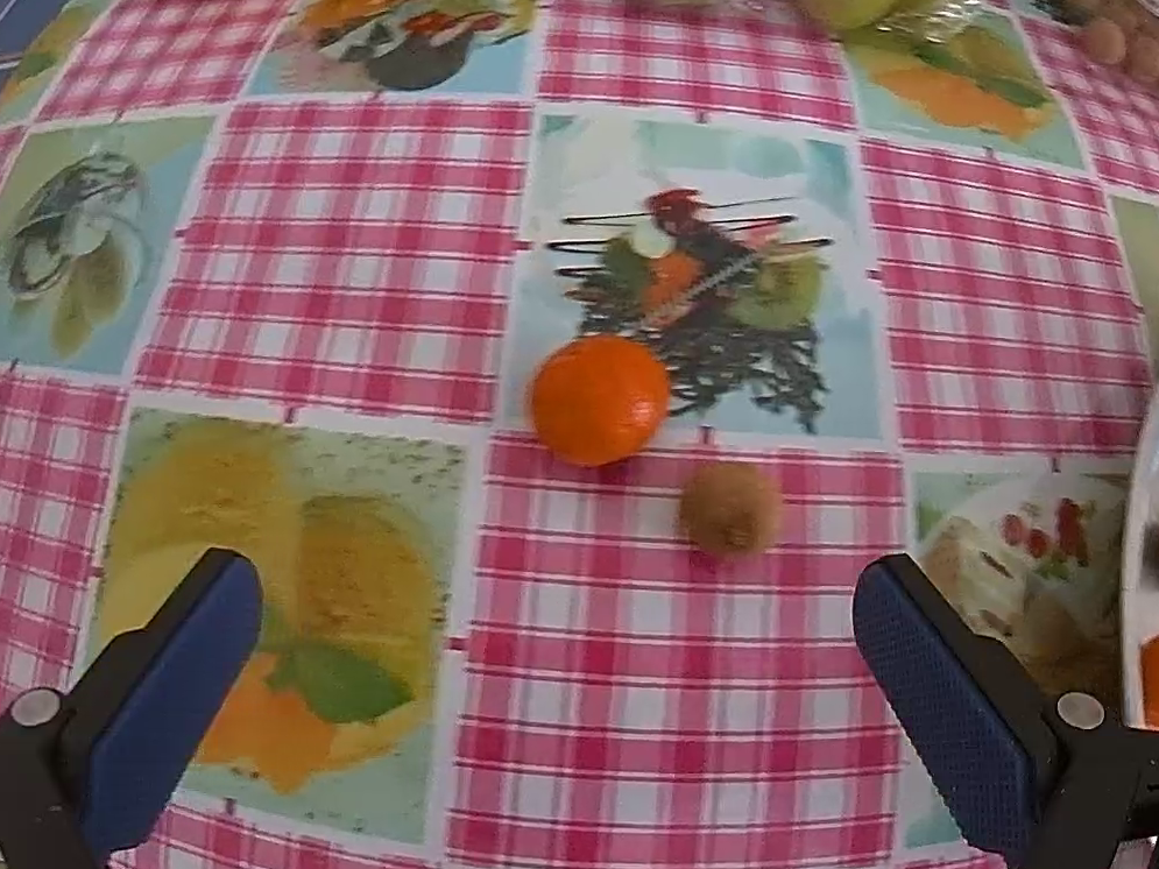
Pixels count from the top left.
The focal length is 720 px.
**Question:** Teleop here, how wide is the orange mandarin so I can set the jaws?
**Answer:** 0.036 meters

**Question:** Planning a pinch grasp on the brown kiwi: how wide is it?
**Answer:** 0.026 meters

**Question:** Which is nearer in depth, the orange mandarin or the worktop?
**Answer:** the orange mandarin

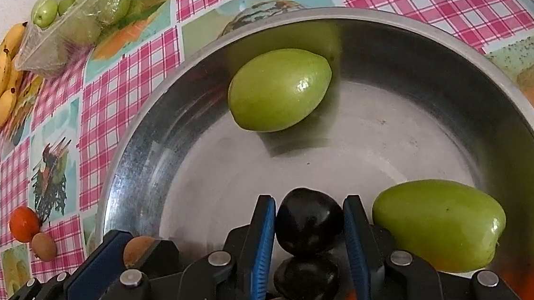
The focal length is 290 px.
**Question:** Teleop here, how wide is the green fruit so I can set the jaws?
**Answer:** 0.038 meters

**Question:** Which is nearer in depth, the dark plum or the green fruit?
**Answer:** the dark plum

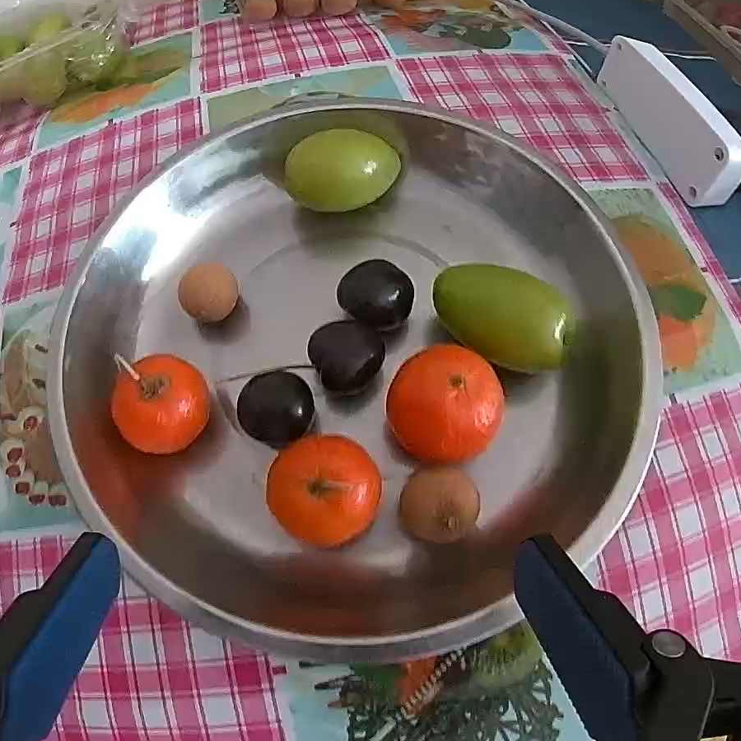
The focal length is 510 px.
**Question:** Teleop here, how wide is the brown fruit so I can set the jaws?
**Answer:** 0.027 meters

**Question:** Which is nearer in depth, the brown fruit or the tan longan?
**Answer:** the brown fruit

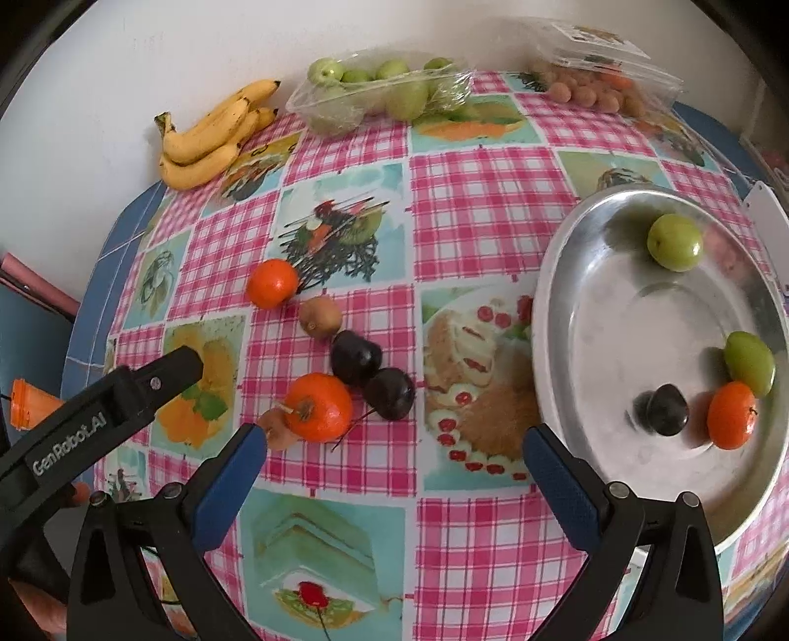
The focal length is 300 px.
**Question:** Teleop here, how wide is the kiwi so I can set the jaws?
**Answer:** 0.025 meters

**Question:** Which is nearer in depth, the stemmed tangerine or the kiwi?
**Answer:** the stemmed tangerine

